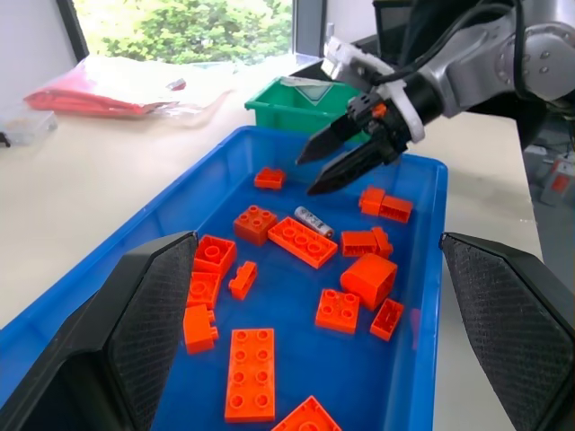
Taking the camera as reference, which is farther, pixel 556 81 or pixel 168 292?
pixel 556 81

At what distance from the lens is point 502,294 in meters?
0.072

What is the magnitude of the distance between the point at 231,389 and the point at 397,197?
251 millimetres

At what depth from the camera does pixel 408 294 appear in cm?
27.1

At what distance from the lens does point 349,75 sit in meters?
0.350

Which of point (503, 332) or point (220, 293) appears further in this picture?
point (220, 293)

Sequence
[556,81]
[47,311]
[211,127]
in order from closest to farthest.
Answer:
[47,311], [556,81], [211,127]

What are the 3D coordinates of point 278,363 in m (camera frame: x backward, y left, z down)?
(-0.234, 0.006, 0.095)

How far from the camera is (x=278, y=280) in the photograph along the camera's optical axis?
0.953 ft

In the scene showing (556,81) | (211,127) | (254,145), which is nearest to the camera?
(556,81)

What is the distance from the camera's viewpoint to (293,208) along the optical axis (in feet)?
1.206

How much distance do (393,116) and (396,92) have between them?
0.019 metres

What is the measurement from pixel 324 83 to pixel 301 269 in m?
0.307

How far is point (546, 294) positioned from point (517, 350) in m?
0.012

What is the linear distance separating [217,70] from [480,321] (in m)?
0.723

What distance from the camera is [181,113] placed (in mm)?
573

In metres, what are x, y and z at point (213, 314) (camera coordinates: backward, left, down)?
(-0.252, 0.052, 0.068)

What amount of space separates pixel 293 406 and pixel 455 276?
160 mm

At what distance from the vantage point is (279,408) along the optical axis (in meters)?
0.212

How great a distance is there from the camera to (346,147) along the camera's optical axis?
37.7cm

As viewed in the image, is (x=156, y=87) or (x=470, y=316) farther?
(x=156, y=87)

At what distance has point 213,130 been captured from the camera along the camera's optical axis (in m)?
0.539

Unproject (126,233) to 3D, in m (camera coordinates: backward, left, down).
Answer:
(-0.252, 0.114, 0.010)
